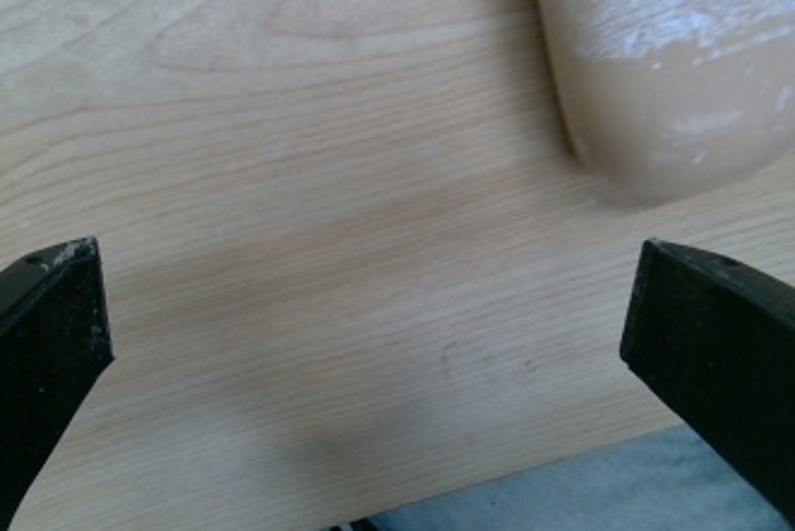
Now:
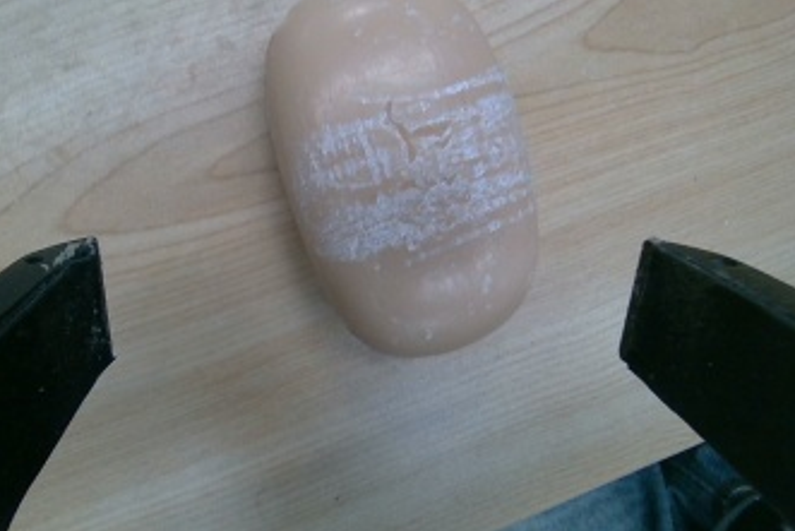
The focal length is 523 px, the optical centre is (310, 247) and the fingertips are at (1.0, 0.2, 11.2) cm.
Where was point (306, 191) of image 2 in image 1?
out of view
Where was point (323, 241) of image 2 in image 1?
[589, 35]
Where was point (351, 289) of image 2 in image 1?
[615, 95]
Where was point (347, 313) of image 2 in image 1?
[591, 135]
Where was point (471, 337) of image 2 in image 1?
[732, 174]
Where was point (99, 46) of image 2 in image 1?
out of view
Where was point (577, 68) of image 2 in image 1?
out of view
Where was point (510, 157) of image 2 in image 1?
out of view
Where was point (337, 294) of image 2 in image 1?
[589, 106]
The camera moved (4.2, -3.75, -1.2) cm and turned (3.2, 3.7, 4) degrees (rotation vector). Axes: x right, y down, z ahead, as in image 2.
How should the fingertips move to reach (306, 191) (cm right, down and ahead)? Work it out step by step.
Match in image 1: out of view, so can't triangulate
Estimated depth ≈ 11.7 cm
Right of the camera = (x − centre x) × depth ÷ focal length = (306 − 310) × 11.7 ÷ 523 = -0.1 cm
Down from the camera = (y − centre y) × depth ÷ focal length = (191 − 247) × 11.7 ÷ 523 = -1.3 cm
From the fingertips = (right, down, depth) − fingertips = (-0.1, -1.3, 11.7) − (1.0, 0.2, 11.2) = (-1.1, -1.5, 0.5) cm
Between the fingers? maybe
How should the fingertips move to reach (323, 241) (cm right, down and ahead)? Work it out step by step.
Match in image 1: (589, 35)
Lens distortion: small
With the camera's turn undone = (589, 35) rotated by (-3.2, -3.7, -4) degrees = (528, 57)
Shift in x = 528 − 323 = 205 px
Pixels from centre = 528 − 310 = 218 px
Depth = (focal length × move right − pixels from centre × move ahead) ÷ shift = (523 × 4.2 − 218 × (-1.2)) ÷ 205 = (2196.6 − (-261.6)) ÷ 205 = 2458.2 ÷ 205 = 12.0 cm
Right of the camera = (x − centre x) × depth ÷ focal length = (323 − 310) × 12.0 ÷ 523 = 0.3 cm
Down from the camera = (y − centre y) × depth ÷ focal length = (241 − 247) × 12.0 ÷ 523 = -0.1 cm
From the fingertips = (right, down, depth) − fingertips = (0.3, -0.1, 12.0) − (1.0, 0.2, 11.2) = (-0.7, -0.3, 0.8) cm
Between the fingers? maybe
